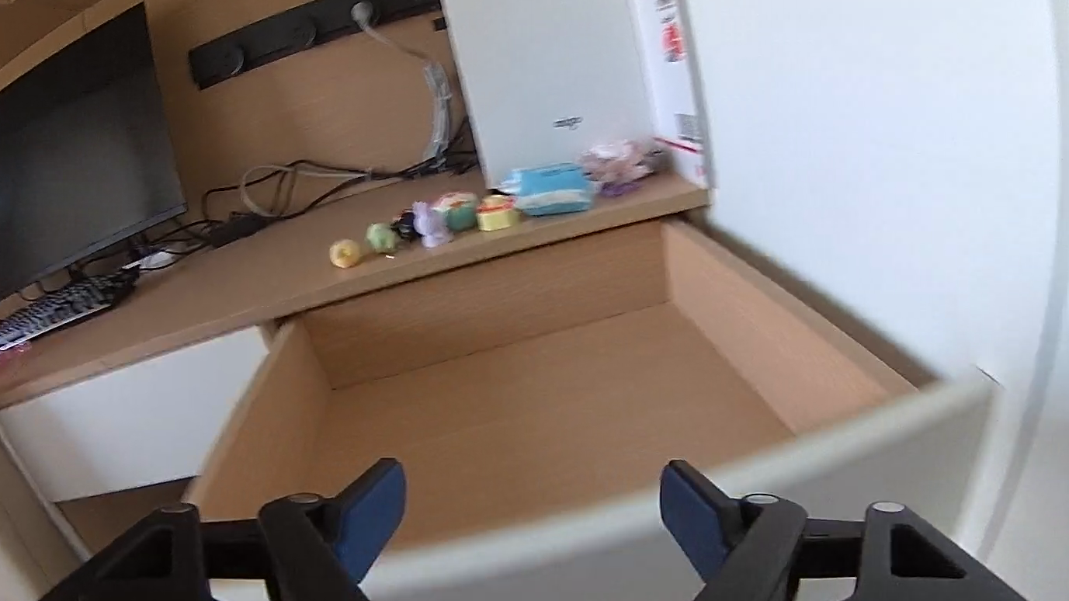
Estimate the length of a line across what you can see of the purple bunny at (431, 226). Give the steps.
Actual size ~ 4.7 cm
Edges: (419, 202), (440, 245)
Size in pixels = sqrt((440 - 419)**2 + (245 - 202)**2) = 48 px
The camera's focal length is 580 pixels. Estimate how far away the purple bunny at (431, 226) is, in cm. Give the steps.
Depth = focal length * actual size / size in pixels = 580 * 4.7 / 48 = 56.8 cm
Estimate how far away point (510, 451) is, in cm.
44.0
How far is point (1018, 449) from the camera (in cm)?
20.4
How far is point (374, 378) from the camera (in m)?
0.58
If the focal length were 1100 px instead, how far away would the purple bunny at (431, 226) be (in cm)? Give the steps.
Depth = focal length * actual size / size in pixels = 1100 * 4.7 / 48 = 107.7 cm
